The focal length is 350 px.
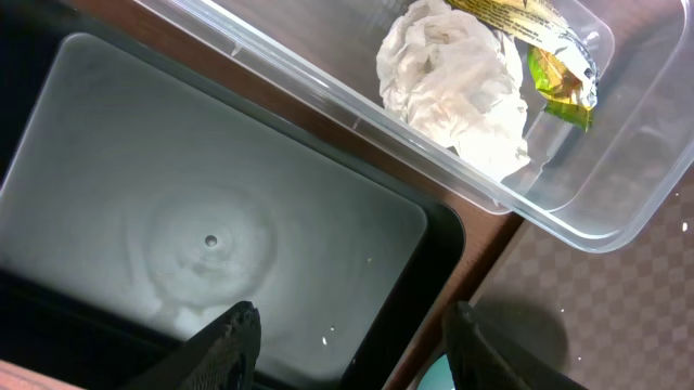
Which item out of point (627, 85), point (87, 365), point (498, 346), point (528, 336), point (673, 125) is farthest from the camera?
point (528, 336)

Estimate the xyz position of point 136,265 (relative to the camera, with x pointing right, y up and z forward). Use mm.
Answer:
(-139, -46, 228)

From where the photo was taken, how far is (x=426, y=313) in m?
0.216

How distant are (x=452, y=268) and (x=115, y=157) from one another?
0.217 meters

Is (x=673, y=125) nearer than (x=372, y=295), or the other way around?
(x=673, y=125)

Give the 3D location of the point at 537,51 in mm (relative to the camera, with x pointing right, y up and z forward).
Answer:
(110, 84, 204)

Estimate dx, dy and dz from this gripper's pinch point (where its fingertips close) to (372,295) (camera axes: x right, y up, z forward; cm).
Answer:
(1.7, -3.6, 15.1)

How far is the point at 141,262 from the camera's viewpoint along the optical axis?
228 mm

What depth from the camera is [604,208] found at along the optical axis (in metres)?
0.156

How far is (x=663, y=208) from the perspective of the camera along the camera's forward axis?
252mm

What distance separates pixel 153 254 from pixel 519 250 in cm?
24.9

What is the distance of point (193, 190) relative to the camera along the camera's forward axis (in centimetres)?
22.3

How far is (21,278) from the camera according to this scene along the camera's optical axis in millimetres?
223

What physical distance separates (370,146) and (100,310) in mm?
209

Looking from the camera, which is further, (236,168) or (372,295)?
(372,295)

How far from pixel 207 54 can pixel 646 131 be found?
231 millimetres

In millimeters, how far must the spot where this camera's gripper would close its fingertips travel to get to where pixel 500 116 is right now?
129

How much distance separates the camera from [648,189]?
14.5 cm

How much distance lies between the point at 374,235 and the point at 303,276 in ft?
0.184

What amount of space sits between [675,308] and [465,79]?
26.0 cm

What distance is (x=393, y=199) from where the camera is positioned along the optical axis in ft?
0.770

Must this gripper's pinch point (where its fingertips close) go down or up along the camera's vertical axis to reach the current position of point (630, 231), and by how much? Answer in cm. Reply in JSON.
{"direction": "up", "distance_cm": 1.9}

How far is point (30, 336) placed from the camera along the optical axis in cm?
20.6

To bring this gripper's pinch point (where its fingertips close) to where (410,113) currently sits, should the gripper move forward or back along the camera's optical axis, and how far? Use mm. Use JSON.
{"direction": "forward", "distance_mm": 78}

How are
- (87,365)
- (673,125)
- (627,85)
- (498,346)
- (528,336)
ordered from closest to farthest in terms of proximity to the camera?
(498,346)
(673,125)
(627,85)
(87,365)
(528,336)

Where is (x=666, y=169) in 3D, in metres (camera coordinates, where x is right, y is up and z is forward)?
(0.130, 0.011, 0.143)

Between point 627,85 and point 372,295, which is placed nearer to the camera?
point 627,85
